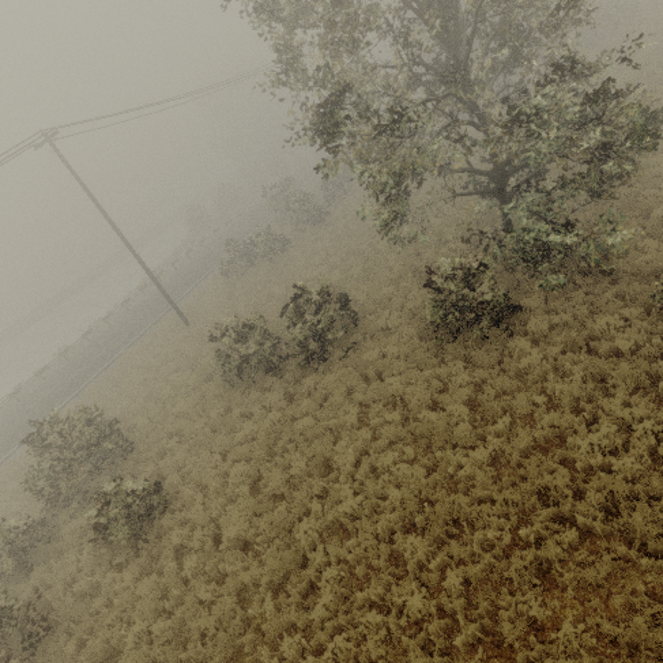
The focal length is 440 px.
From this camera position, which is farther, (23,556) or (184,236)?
(184,236)

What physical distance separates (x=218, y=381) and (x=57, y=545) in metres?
7.57

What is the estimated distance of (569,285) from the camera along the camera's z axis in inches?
500

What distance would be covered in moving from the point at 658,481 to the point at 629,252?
27.3 feet

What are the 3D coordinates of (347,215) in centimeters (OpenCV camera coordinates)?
(112, -793, 2907)

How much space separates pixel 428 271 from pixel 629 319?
5.33 metres

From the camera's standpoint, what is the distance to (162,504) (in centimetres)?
1425

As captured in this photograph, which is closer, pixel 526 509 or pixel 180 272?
pixel 526 509

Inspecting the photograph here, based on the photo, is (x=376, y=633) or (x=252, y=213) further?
(x=252, y=213)

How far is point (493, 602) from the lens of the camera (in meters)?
7.96

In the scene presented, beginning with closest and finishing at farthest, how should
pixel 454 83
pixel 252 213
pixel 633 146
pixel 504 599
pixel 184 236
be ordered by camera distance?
pixel 504 599
pixel 633 146
pixel 454 83
pixel 252 213
pixel 184 236

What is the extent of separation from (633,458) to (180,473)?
513 inches

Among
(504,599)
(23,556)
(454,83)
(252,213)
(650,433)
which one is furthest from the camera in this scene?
(252,213)

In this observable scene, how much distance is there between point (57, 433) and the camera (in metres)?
15.1

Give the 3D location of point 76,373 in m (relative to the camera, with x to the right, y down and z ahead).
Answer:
(-16.54, 2.63, 28.91)

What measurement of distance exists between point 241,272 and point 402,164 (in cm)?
2063

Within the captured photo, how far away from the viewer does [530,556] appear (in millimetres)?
7747

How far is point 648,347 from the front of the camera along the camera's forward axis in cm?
1036

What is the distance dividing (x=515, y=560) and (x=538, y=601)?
0.73 m

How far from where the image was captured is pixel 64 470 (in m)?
14.9

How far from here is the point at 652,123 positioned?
1312cm

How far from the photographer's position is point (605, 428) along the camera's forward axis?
8.88m

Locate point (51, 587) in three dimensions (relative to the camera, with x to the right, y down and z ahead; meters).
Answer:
(-8.64, 7.83, 14.14)
